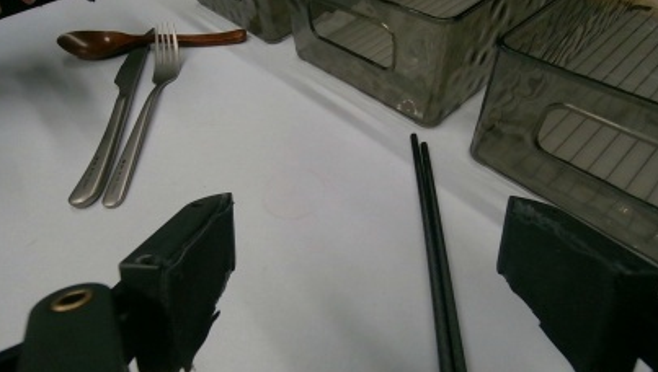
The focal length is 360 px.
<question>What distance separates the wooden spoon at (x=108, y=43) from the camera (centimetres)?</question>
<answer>approx. 34.1 centimetres</answer>
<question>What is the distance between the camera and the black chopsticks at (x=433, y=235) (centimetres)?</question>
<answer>approx. 18.9 centimetres</answer>
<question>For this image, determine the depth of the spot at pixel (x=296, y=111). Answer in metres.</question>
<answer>approx. 0.268 metres</answer>
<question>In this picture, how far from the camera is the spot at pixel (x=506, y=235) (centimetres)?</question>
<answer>approx. 9.2 centimetres</answer>
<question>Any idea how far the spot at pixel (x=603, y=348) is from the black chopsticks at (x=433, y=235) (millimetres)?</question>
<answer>approx. 124 millimetres</answer>
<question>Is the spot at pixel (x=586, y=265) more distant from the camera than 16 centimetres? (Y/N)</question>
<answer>N</answer>
